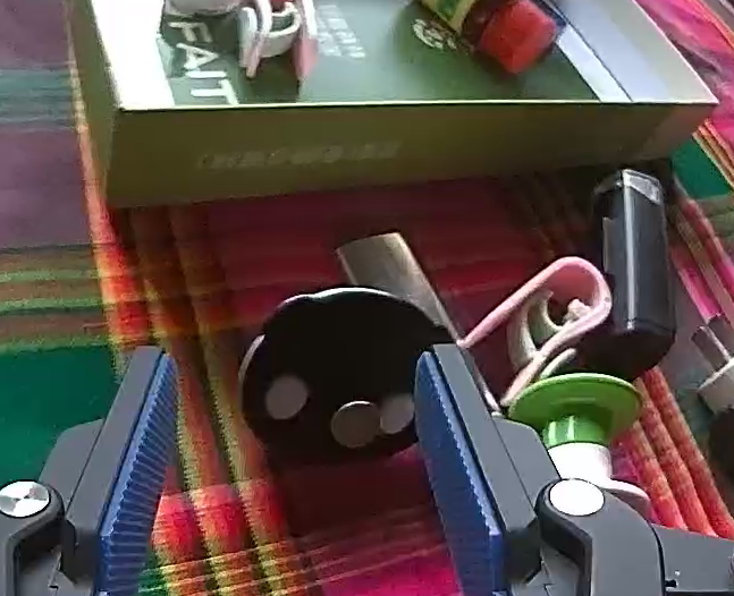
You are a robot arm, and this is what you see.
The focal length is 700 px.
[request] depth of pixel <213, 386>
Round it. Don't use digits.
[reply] fifteen centimetres
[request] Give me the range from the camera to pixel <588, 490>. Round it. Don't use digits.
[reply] eight centimetres
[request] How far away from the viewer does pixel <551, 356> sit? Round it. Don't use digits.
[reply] eighteen centimetres
